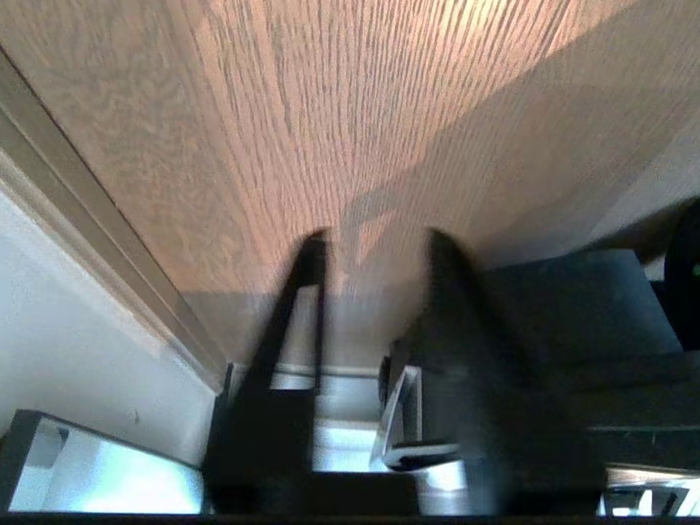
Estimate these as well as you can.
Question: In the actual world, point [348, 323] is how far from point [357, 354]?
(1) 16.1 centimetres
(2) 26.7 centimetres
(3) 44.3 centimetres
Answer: 1

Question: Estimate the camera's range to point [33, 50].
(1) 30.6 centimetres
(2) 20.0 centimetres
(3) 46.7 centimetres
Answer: 1

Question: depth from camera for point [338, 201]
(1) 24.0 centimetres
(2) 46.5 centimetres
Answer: 2

